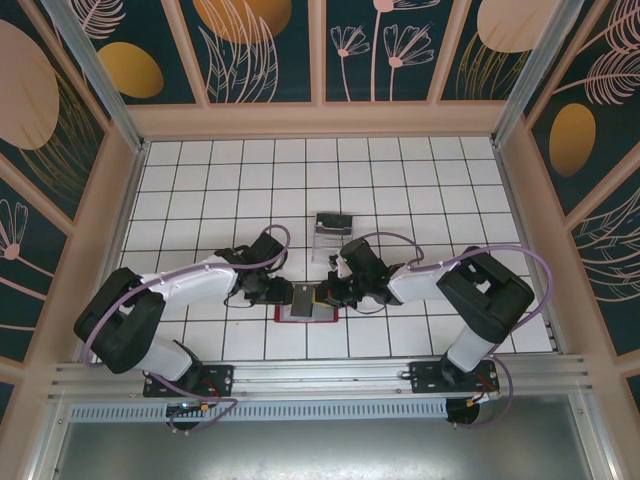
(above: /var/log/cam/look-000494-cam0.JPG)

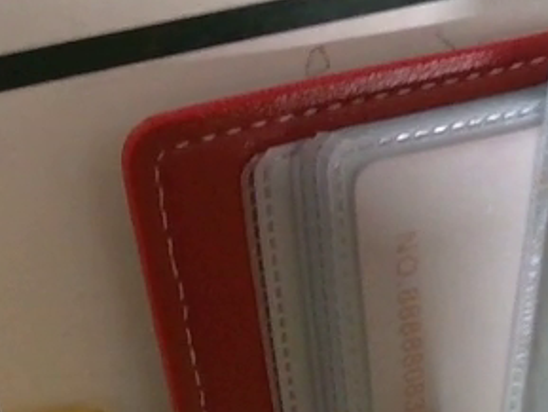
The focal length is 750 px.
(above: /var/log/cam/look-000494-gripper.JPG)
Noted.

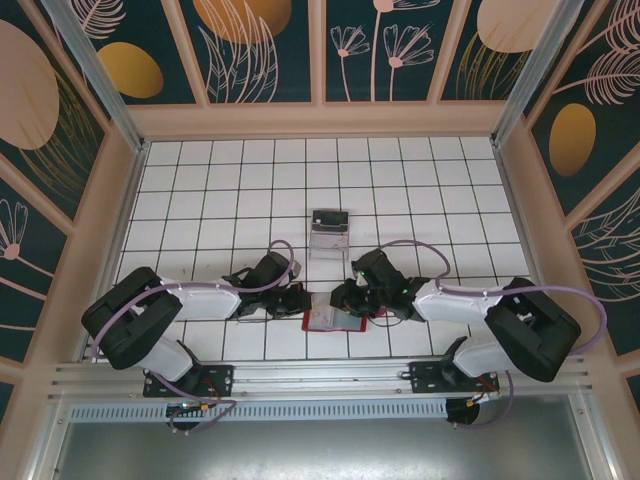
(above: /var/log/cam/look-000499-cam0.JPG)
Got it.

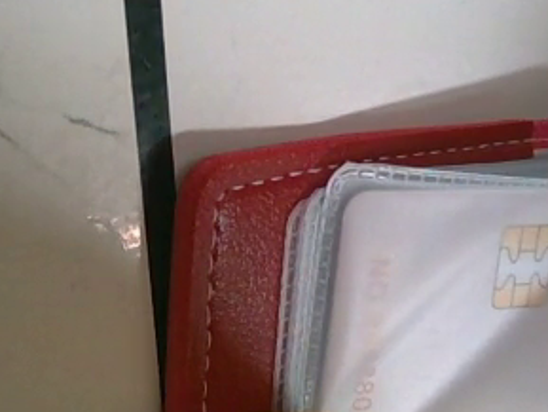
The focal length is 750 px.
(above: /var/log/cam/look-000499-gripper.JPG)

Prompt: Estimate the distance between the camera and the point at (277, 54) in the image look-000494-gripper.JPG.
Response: About 0.086m.

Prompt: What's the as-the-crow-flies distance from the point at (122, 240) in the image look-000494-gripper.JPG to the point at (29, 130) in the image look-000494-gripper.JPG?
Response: Roughly 0.017m.

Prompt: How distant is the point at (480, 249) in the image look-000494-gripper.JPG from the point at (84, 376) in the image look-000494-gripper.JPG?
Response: I get 0.051m.

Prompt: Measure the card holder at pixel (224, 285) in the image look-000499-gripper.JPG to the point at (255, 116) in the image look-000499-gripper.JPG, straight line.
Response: I'd say 0.019m.

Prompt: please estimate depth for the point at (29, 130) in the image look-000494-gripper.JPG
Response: Approximately 0.081m.

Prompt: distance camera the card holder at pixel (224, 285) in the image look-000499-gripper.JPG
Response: About 0.083m from the camera.

